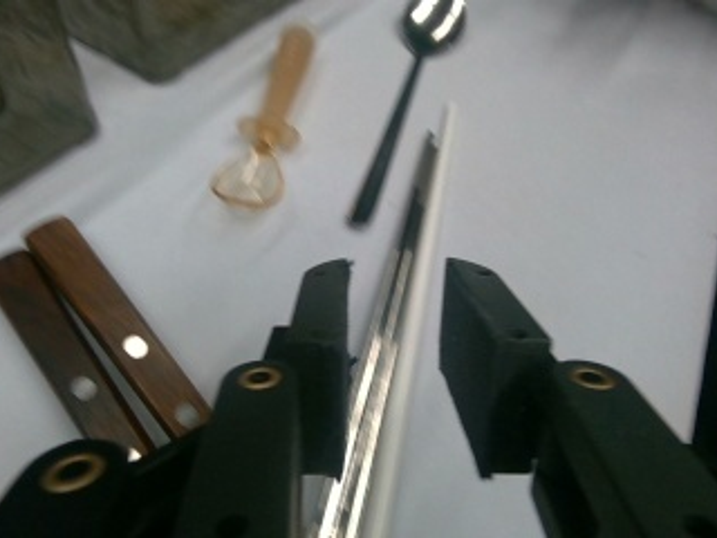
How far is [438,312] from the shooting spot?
182mm

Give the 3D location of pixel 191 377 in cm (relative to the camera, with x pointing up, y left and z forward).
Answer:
(-3.5, 5.4, 15.5)

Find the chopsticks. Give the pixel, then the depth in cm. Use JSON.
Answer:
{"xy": [404, 279], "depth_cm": 18.8}

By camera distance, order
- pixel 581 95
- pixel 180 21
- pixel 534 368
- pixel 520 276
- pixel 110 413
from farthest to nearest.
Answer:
pixel 581 95
pixel 180 21
pixel 520 276
pixel 110 413
pixel 534 368

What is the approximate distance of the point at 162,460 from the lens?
0.061m

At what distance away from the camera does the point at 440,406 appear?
0.161 meters

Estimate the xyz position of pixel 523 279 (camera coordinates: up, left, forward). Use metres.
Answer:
(-0.004, -0.066, 0.196)

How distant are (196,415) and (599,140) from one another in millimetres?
236

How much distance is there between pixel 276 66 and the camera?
0.238 m

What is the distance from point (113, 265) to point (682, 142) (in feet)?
0.941

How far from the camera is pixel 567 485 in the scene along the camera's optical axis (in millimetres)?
62

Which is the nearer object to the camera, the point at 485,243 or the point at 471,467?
the point at 471,467

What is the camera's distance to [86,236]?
181mm

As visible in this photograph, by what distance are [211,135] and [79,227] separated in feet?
0.232

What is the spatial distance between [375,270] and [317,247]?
0.97 inches

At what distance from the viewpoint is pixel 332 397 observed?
75 mm

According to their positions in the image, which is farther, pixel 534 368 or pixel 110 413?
pixel 110 413

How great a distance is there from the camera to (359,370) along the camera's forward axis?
16.4cm
